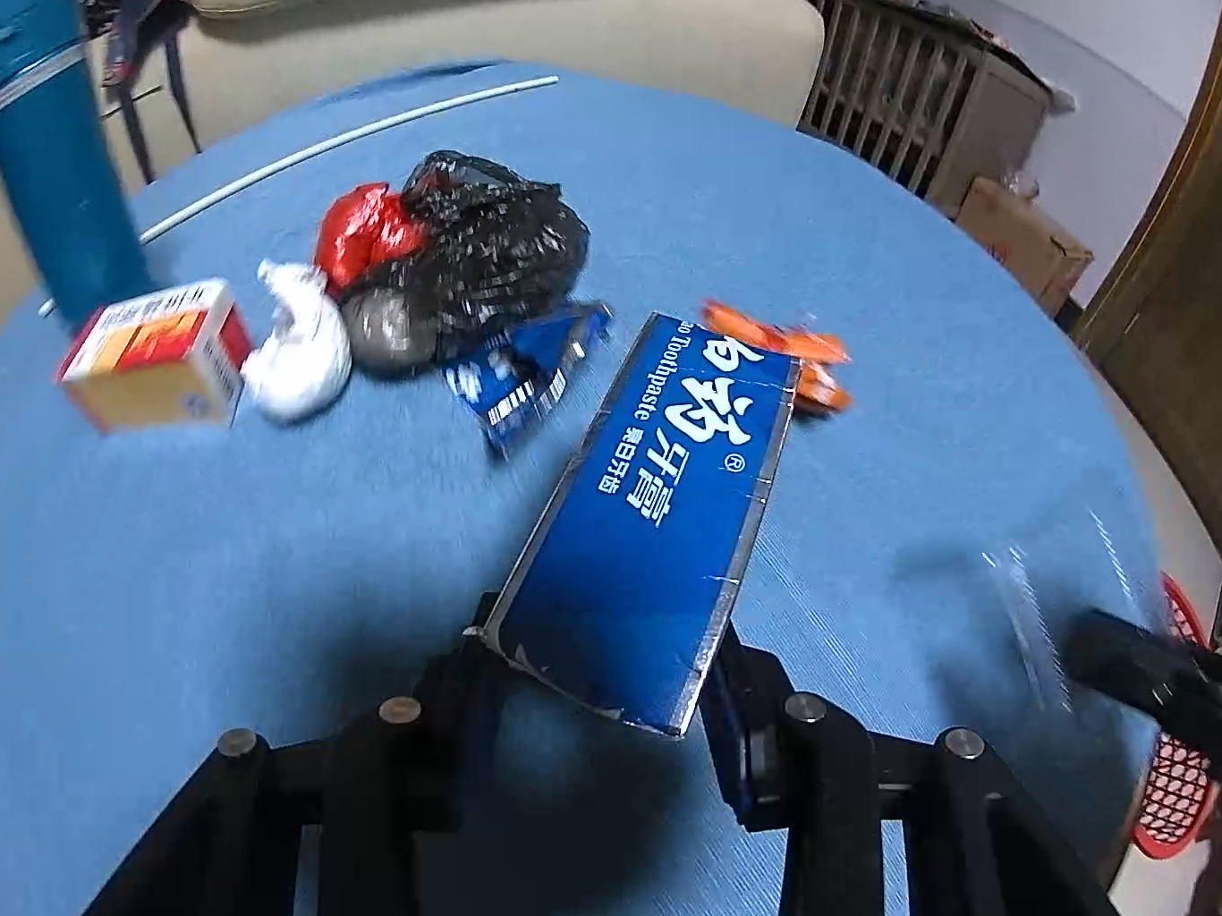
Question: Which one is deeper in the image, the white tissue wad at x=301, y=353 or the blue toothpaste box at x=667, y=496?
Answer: the white tissue wad

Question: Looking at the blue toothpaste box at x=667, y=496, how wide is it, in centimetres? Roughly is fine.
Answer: approximately 4 centimetres

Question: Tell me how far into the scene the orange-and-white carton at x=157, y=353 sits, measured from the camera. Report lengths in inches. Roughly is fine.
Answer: approximately 6 inches

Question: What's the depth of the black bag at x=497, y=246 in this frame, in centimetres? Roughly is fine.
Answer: approximately 20 centimetres

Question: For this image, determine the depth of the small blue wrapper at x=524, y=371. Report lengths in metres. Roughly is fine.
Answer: approximately 0.20 metres

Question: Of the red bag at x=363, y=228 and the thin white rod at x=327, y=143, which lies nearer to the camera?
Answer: the red bag

